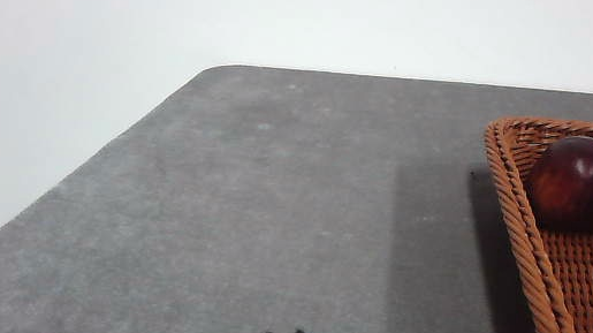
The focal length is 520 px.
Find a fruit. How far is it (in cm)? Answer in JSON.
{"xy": [579, 178], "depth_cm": 33.5}
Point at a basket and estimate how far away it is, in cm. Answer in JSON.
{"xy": [582, 278], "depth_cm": 32.3}
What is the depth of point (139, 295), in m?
0.315
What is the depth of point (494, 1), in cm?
65.1
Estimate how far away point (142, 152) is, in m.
0.489
